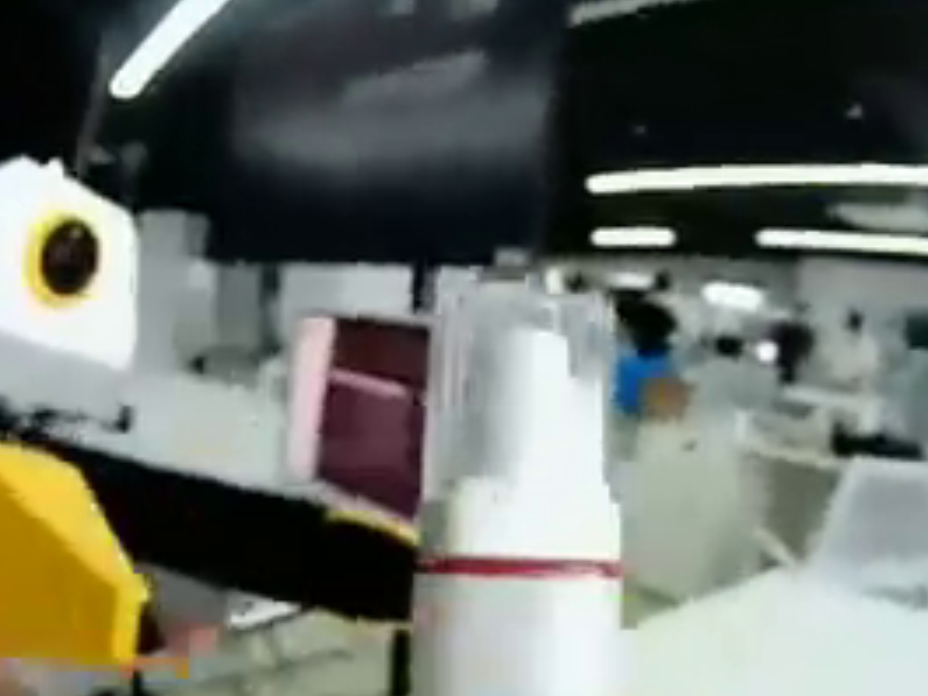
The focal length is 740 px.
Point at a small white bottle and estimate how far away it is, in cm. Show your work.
Position in the image: (520, 624)
Edge pixels: (414, 673), (618, 673)
Size in pixels = 618 − 414 = 204 px
Real size ≈ 2.9 cm
Distance from the camera = focal length × real size / size in pixels = 740 × 2.9 / 204 = 10.5 cm
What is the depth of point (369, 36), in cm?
72.2
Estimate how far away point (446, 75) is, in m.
0.637
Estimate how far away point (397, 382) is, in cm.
81.1
